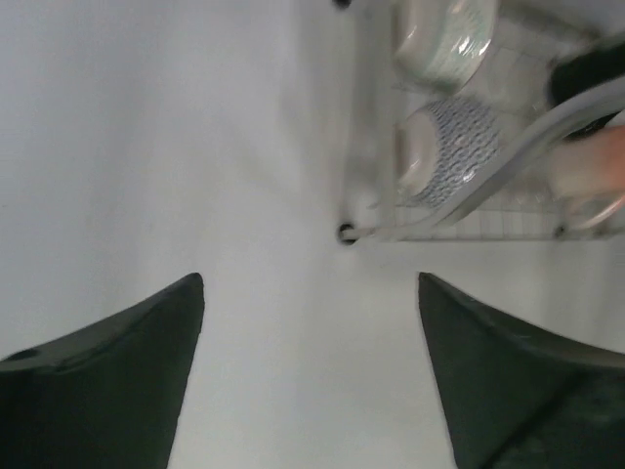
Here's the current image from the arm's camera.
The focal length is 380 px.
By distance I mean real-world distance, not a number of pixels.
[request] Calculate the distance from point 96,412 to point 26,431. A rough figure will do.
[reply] roughly 16 mm
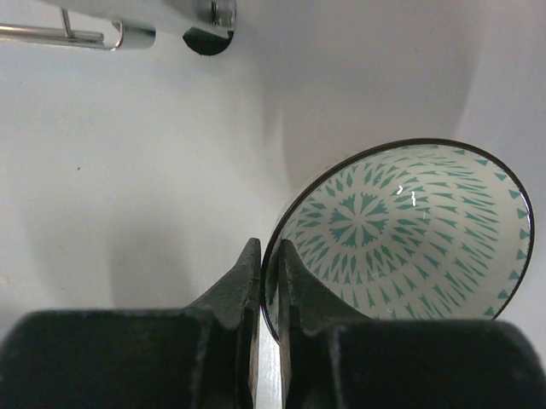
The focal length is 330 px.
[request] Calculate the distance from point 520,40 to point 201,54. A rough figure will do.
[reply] roughly 154 mm
